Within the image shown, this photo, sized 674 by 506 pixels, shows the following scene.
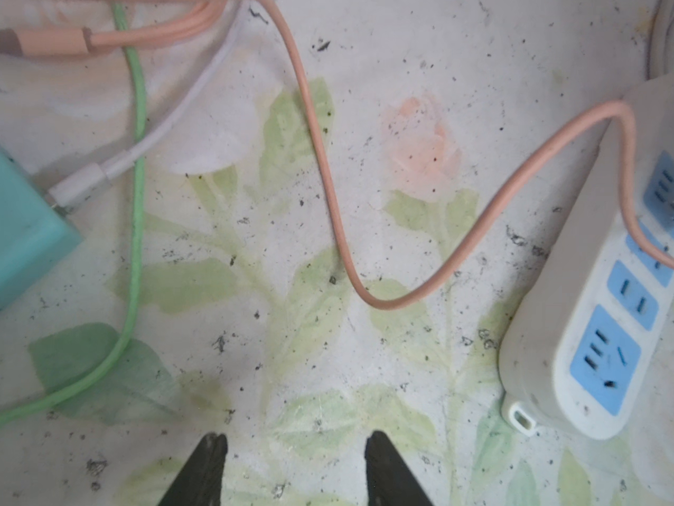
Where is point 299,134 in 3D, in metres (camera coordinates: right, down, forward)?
(-0.017, -0.048, 0.153)

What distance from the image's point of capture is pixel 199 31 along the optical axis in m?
0.139

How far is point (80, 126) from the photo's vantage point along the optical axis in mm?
120

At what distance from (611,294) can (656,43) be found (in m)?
0.181

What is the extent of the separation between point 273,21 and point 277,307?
0.378 ft

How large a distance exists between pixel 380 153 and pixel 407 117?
0.024 metres

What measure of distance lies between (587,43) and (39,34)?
281 mm

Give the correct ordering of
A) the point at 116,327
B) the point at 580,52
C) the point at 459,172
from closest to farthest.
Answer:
the point at 116,327, the point at 459,172, the point at 580,52

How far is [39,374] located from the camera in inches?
4.27

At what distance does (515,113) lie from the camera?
0.204 m

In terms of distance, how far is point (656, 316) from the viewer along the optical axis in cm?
18.6

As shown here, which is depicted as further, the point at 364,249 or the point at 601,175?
the point at 601,175

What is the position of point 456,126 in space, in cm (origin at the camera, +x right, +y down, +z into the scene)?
(5.9, -5.9, 18.7)

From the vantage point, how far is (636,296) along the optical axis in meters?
0.181

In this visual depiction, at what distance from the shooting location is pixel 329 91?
0.529 ft

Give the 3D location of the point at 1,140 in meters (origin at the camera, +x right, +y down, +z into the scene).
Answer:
(-0.116, -0.036, 0.110)

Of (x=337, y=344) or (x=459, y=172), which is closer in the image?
(x=337, y=344)

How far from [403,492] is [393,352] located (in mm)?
89

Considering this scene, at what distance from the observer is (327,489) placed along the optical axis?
5.68 inches

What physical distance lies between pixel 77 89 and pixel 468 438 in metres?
0.213

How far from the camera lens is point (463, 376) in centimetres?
17.5

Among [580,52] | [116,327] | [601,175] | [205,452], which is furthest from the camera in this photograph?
[580,52]
